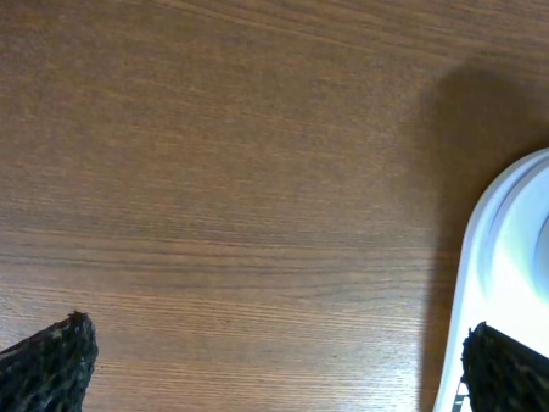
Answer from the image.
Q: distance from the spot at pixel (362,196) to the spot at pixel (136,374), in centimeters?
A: around 18.9 cm
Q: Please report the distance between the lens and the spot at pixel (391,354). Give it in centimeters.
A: around 28.2 cm
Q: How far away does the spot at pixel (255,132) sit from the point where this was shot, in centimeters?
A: around 25.4 cm
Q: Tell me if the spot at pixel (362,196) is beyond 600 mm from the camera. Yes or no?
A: no
